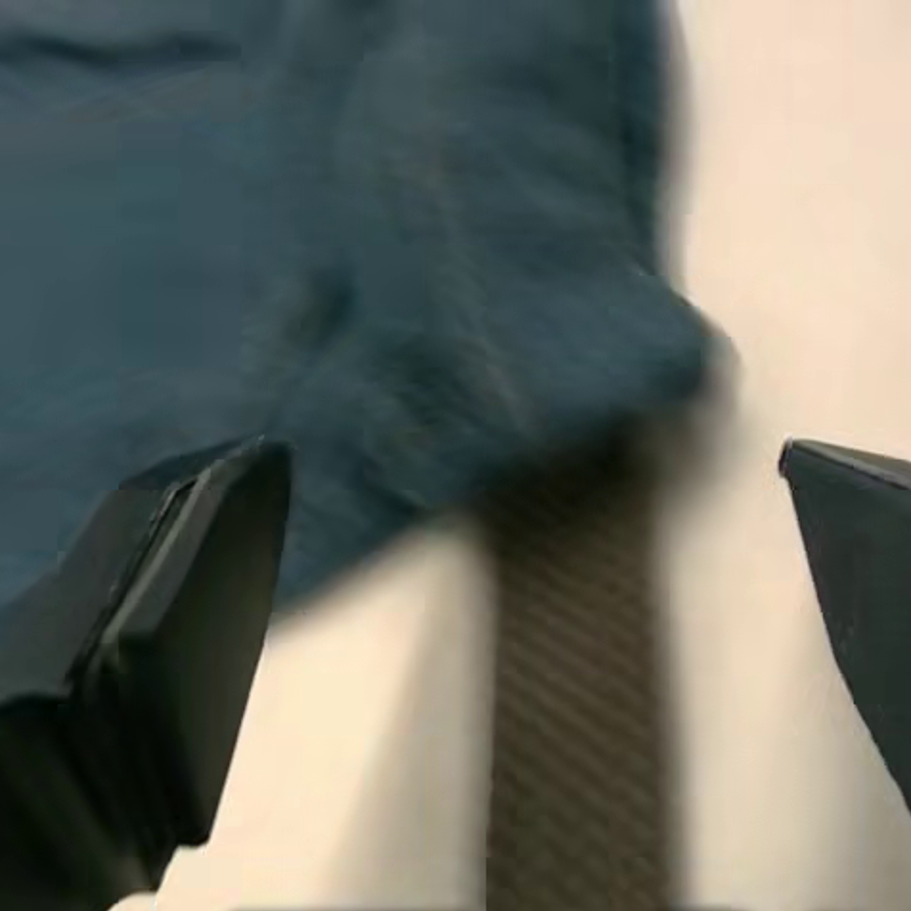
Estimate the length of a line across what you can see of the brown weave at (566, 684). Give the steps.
Actual span ≈ 2.4 cm
Edges: (497, 685), (656, 684)
Span in the image = √((656 - 497)² + (685 - 684)²) = 159 px
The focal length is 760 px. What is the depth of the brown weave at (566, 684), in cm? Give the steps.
Depth = focal length × actual span / span in the image = 760 × 2.4 / 159 = 11.5 cm
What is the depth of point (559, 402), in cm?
11.4
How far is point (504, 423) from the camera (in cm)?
11.5
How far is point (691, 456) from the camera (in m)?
0.115
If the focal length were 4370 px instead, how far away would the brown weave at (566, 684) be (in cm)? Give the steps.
Depth = focal length × actual span / span in the image = 4370 × 2.4 / 159 = 66.0 cm
